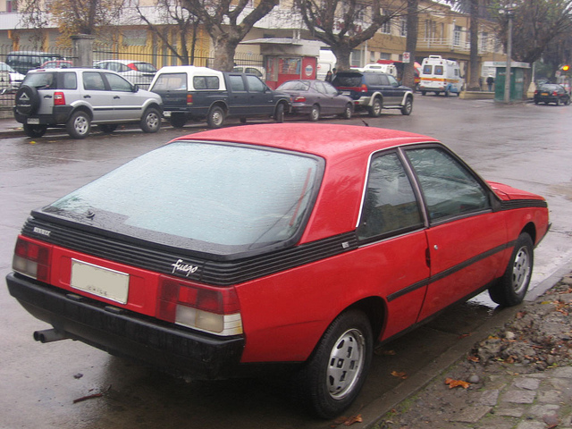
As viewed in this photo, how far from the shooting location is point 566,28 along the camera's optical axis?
5216 centimetres

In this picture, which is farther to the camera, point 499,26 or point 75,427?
point 499,26

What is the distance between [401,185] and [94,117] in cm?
1432

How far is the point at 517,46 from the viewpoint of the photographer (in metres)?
53.5

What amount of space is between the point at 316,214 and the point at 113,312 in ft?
3.60

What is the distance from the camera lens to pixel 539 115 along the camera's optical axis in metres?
33.7

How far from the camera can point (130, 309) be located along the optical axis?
10.2 feet

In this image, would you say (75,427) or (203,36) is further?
(203,36)

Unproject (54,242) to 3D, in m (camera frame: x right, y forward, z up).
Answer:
(-1.21, 3.43, -0.15)

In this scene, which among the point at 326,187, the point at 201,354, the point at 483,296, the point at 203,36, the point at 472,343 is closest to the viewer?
the point at 201,354

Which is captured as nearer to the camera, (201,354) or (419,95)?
(201,354)

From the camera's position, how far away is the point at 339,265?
10.9ft

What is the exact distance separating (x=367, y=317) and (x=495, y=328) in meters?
1.76

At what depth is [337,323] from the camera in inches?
132

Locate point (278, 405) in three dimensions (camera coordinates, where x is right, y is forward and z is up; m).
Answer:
(-0.04, 3.65, -1.07)

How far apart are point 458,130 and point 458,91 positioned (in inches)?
1284

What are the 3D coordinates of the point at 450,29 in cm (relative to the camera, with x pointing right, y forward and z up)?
(1845, 7325, 2065)

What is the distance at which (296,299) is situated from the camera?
3115mm

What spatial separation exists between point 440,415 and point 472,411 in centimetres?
19

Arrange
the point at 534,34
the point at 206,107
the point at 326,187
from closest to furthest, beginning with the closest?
the point at 326,187 → the point at 206,107 → the point at 534,34

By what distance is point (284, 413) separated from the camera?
3570mm

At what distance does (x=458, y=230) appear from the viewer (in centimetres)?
436

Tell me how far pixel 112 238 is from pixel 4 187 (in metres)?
7.47
